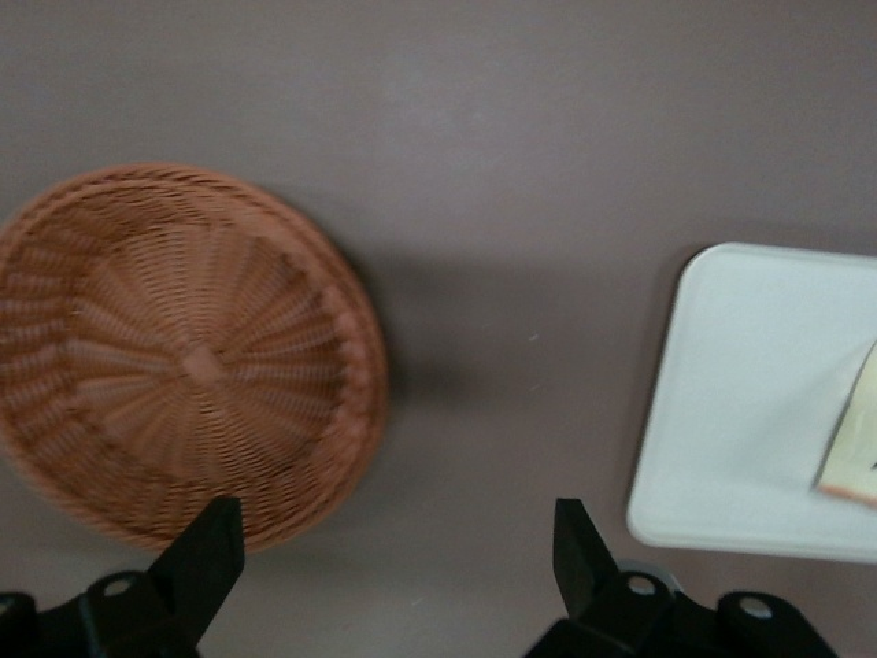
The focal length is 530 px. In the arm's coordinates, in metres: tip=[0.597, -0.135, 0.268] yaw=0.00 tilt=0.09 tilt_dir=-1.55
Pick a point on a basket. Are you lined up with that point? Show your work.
Basket: pixel (177, 348)
Going straight down, the gripper lands at: (423, 319)
Offset right in the picture ~ -0.193 m
Offset up in the picture ~ -0.019 m
Picture right, in the arm's axes = (cos(yaw), sin(yaw)) = (cos(0.00), sin(0.00)) = (1.000, 0.000)
Picture up, in the arm's axes = (-sin(yaw), cos(yaw)) = (0.000, 1.000)
Move = offset right * picture right + offset up * picture up = -0.193 * (1.000, 0.000) + (-0.019) * (0.000, 1.000) = (-0.193, -0.019) m
Goal = tip + move = (0.597, -0.135) + (-0.193, -0.019) = (0.404, -0.154) m
Length of the move = sqrt((-0.193)**2 + (-0.019)**2) = 0.194 m
Lined up (within 0.02 m)? 0.194 >= 0.02, so no
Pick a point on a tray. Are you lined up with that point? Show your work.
Tray: pixel (748, 398)
Going straight down, the gripper lands at: (423, 319)
Offset right in the picture ~ 0.268 m
Offset up in the picture ~ -0.072 m
Picture right, in the arm's axes = (cos(yaw), sin(yaw)) = (cos(0.00), sin(0.00)) = (1.000, 0.000)
Picture up, in the arm's axes = (-sin(yaw), cos(yaw)) = (0.000, 1.000)
Move = offset right * picture right + offset up * picture up = 0.268 * (1.000, 0.000) + (-0.072) * (0.000, 1.000) = (0.268, -0.072) m
Goal = tip + move = (0.597, -0.135) + (0.268, -0.072) = (0.865, -0.207) m
Length of the move = sqrt(0.268**2 + (-0.072)**2) = 0.278 m
Lined up (within 0.02 m)? 0.278 >= 0.02, so no
